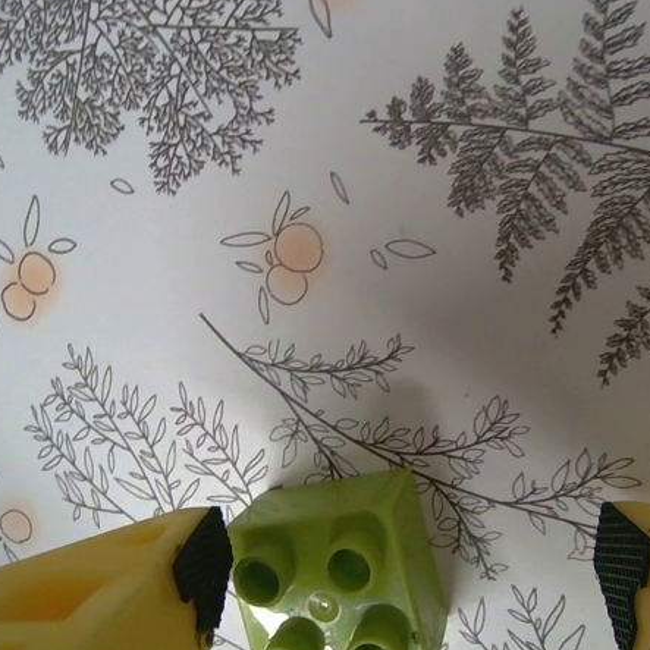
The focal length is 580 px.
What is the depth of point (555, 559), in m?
0.11
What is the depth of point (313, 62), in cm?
10.9
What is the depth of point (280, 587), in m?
0.09
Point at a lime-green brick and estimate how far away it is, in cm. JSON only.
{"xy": [335, 574], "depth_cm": 9.4}
